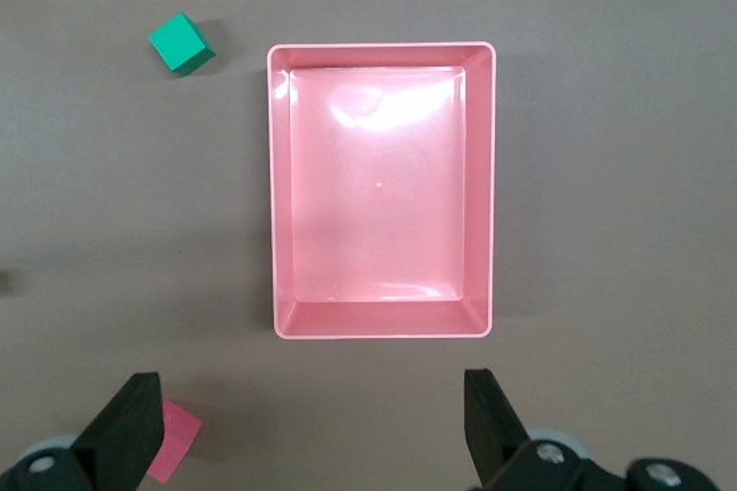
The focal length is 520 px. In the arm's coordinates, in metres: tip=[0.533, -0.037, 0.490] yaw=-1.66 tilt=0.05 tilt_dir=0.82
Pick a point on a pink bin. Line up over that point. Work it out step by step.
Pink bin: pixel (382, 48)
Where the gripper would land: (350, 204)
Offset right in the picture ~ 0.038 m
Offset up in the picture ~ 0.179 m
Picture right, in the arm's axes = (cos(yaw), sin(yaw)) = (cos(-1.66), sin(-1.66)) = (-0.089, -0.996)
Picture up, in the arm's axes = (-sin(yaw), cos(yaw)) = (0.996, -0.089)
Move = offset right * picture right + offset up * picture up = 0.038 * (-0.089, -0.996) + 0.179 * (0.996, -0.089) = (0.175, -0.054) m
Goal = tip + move = (0.533, -0.037) + (0.175, -0.054) = (0.708, -0.091) m
Distance to move = sqrt(0.175**2 + (-0.054)**2) = 0.183 m
Lined up already (within 0.02 m)? 0.183 >= 0.02, so no
